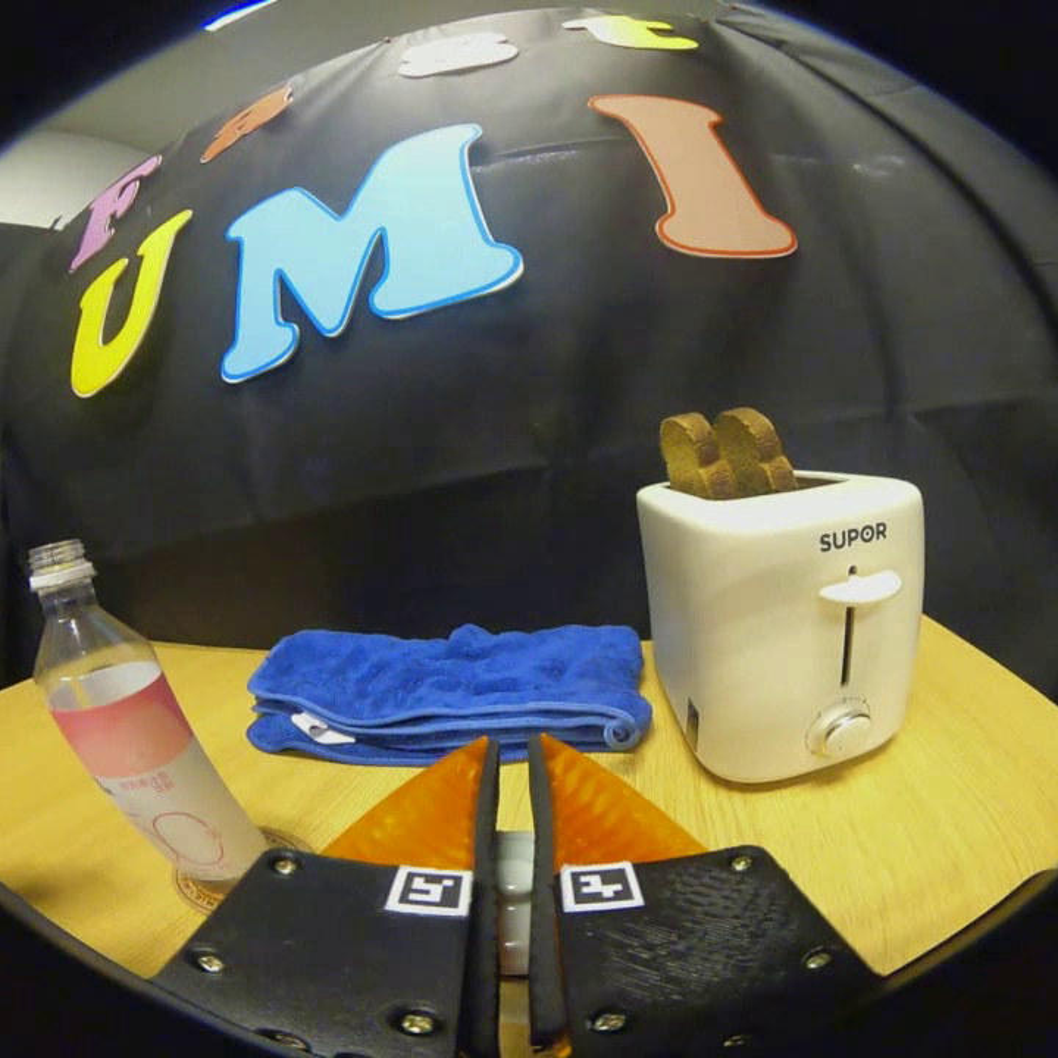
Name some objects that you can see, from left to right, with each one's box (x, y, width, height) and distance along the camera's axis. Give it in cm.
blue letter cutout: [220, 123, 303, 261]; 36.3 cm
blue towel: [247, 625, 404, 141]; 31.4 cm
white toaster: [636, 472, 288, 311]; 17.0 cm
toasted bread slice: [660, 413, 79, 87]; 25.5 cm
toasted bread slice: [713, 407, 85, 90]; 25.1 cm

